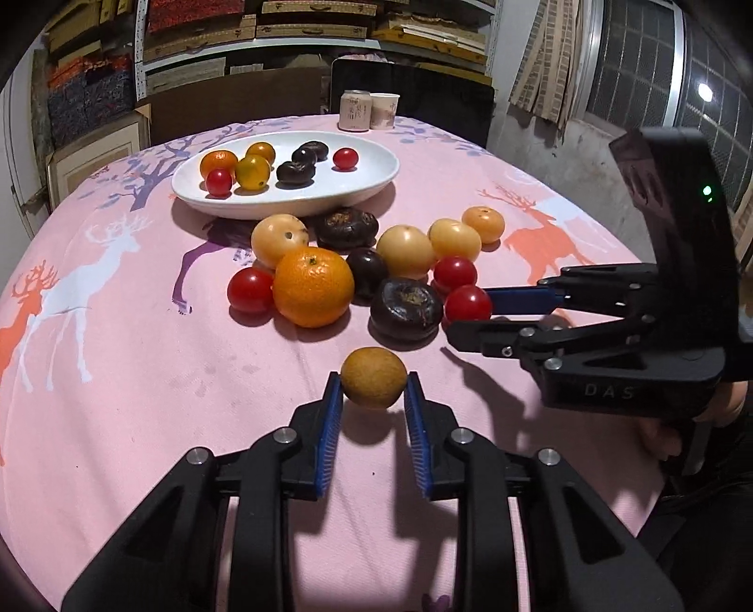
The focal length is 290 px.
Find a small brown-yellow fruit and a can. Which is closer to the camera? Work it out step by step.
Small brown-yellow fruit: at (373, 376), depth ≈ 10.7 cm
Can: at (356, 110), depth ≈ 48.4 cm
Depths: 10.7 < 48.4
Answer: small brown-yellow fruit
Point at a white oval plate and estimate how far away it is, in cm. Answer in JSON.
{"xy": [292, 207], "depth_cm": 20.9}
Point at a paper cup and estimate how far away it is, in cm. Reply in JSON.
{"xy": [384, 110], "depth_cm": 51.4}
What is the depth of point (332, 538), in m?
0.09
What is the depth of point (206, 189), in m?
0.27
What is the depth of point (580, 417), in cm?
13.7
